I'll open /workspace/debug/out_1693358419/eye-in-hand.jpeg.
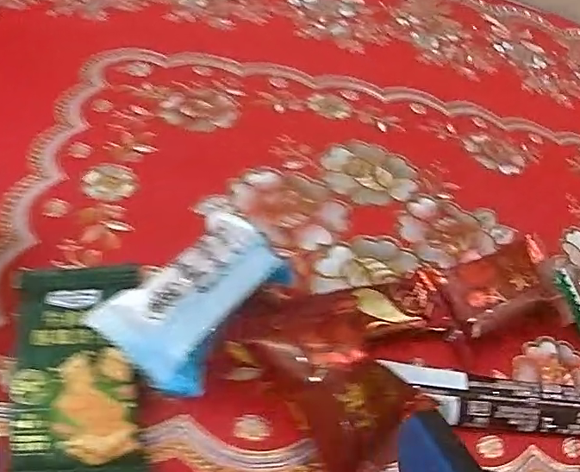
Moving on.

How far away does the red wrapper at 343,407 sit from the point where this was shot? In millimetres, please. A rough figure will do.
around 172 millimeters
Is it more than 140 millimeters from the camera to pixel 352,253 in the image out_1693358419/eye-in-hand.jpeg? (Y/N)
Y
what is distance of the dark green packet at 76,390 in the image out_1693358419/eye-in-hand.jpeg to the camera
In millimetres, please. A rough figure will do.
around 172 millimeters
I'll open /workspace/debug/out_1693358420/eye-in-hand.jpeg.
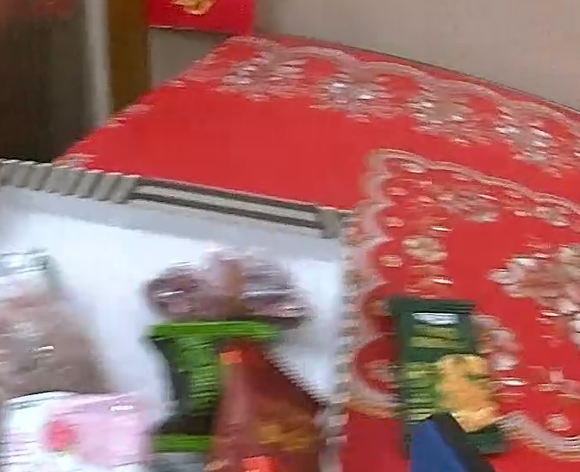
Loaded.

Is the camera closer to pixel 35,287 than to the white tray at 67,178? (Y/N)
Y
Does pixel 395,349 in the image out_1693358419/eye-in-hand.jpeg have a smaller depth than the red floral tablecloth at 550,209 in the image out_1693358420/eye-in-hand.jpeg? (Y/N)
Y
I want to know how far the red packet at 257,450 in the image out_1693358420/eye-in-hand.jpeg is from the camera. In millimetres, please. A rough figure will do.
around 164 millimeters
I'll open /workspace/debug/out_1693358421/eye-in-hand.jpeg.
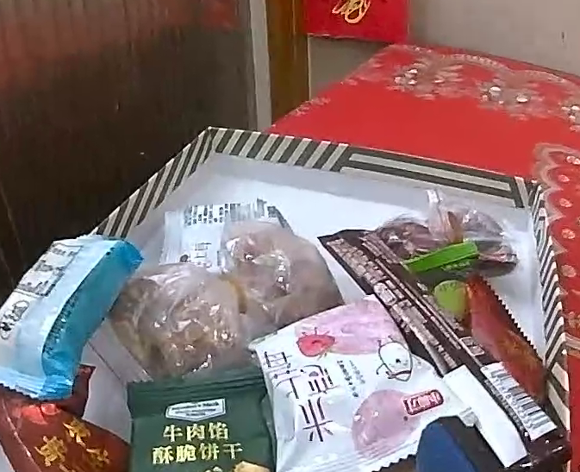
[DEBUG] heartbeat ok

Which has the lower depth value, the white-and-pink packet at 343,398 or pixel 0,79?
the white-and-pink packet at 343,398
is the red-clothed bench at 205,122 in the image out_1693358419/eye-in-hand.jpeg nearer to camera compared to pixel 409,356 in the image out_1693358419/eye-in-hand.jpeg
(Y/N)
N
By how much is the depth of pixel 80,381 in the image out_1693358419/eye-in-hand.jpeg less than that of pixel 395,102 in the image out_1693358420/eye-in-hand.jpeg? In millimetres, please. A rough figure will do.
382 millimeters
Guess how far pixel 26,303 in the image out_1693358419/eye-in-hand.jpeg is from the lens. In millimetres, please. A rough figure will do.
around 189 millimeters
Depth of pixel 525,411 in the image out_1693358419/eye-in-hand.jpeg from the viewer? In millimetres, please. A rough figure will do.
around 204 millimeters
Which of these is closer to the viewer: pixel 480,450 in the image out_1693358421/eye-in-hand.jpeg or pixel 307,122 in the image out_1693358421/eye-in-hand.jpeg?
pixel 480,450 in the image out_1693358421/eye-in-hand.jpeg
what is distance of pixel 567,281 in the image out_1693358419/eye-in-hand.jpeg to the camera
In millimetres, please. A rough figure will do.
around 241 millimeters
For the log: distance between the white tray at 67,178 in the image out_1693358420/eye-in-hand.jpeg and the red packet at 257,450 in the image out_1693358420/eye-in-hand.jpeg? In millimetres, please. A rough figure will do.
around 210 millimeters
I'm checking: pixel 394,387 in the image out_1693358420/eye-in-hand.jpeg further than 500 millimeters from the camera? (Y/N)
N
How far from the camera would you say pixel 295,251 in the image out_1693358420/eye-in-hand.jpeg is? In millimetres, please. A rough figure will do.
around 304 millimeters
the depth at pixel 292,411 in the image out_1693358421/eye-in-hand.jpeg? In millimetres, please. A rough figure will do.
around 159 millimeters
